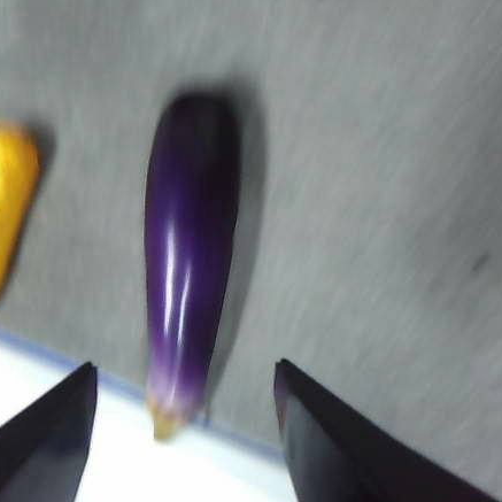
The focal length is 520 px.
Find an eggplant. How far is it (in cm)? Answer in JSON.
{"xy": [190, 256], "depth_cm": 25.6}
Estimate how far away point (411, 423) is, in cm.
25.6
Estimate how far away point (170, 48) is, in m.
0.315
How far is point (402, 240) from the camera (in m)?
0.261
